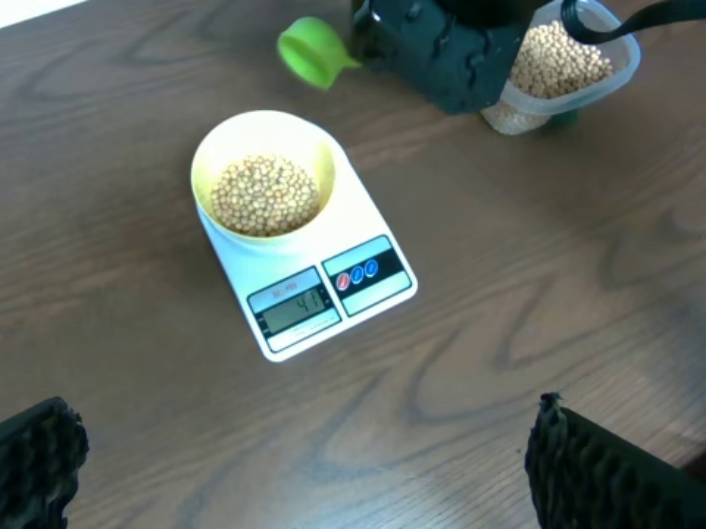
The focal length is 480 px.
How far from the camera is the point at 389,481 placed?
390 mm

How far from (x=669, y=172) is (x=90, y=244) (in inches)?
23.58

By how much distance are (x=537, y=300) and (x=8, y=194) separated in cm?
51.6

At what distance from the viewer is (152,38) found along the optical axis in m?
0.52

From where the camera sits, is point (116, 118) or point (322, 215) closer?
point (322, 215)

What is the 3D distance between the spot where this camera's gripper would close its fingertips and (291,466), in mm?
319

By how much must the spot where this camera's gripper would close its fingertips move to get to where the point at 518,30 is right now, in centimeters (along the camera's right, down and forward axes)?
(7.4, -12.6, 9.8)

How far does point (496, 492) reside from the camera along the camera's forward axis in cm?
39.9

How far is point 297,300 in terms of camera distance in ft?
1.36

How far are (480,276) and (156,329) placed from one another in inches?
11.86

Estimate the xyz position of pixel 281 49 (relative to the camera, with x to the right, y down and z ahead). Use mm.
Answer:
(-47, -140, 308)

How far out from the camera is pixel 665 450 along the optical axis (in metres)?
0.43

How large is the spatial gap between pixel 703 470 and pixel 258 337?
1.295ft

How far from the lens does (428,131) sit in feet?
1.70

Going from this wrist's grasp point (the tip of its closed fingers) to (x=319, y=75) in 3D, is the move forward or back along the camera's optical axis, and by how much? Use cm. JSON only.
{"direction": "forward", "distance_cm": 21.1}

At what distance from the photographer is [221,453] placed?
37.9cm

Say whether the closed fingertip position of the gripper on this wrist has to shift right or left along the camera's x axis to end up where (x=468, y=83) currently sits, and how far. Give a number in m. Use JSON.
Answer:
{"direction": "right", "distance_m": 0.053}

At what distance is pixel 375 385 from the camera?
41.5 cm

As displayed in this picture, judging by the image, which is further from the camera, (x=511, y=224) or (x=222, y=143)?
(x=511, y=224)

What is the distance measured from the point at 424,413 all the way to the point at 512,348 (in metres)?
0.10

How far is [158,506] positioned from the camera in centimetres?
35.9

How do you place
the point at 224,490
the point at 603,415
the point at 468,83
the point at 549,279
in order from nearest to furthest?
the point at 468,83, the point at 224,490, the point at 603,415, the point at 549,279

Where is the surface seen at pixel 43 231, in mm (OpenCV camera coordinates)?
(-291, -31, 423)

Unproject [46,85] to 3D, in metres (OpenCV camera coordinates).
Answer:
(-0.327, -0.191, 0.479)

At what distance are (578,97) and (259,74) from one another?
12.72 inches

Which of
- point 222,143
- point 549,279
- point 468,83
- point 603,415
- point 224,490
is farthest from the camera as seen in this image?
point 549,279
